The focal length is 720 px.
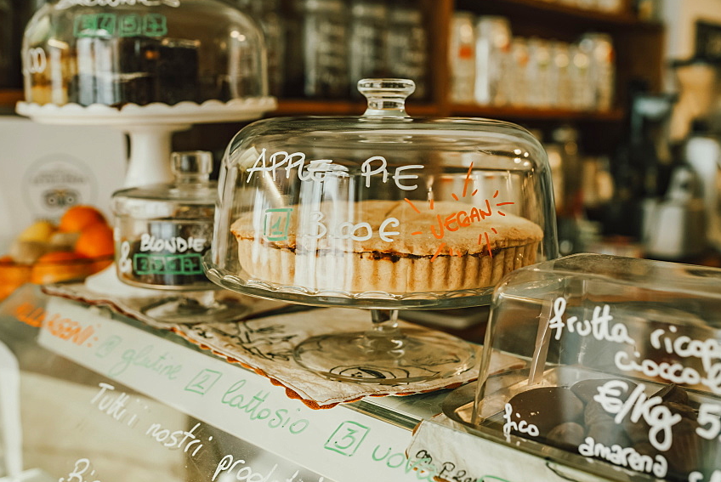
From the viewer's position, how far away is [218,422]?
2.05 ft

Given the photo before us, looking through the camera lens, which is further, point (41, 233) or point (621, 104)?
point (621, 104)

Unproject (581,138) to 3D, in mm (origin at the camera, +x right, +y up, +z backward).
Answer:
(1004, 468, -3273)

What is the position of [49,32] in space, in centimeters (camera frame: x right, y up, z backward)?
(-41, 28, -95)

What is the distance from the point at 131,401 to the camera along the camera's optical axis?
71 cm

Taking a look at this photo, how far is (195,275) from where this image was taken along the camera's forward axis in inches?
31.9

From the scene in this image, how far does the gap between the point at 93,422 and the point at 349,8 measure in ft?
5.01

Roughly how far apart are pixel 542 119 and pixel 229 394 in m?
2.61

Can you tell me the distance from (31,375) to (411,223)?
1.72 feet

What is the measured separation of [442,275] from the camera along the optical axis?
589 millimetres

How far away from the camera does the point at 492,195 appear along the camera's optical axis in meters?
0.63

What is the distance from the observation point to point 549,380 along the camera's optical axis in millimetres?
481

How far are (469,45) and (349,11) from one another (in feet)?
1.64

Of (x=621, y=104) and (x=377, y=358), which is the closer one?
(x=377, y=358)

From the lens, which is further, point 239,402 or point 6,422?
point 6,422

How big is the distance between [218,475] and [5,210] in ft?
3.30

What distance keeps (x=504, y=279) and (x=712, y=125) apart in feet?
8.86

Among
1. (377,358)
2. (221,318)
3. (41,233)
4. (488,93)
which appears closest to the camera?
(377,358)

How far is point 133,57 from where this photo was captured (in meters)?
0.91

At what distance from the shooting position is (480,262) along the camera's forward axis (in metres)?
0.60

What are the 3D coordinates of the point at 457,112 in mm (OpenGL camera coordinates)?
(319, 421, -2358)

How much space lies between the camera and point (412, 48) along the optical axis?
2.11 metres

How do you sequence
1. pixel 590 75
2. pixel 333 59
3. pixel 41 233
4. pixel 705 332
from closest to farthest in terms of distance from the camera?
pixel 705 332 < pixel 41 233 < pixel 333 59 < pixel 590 75
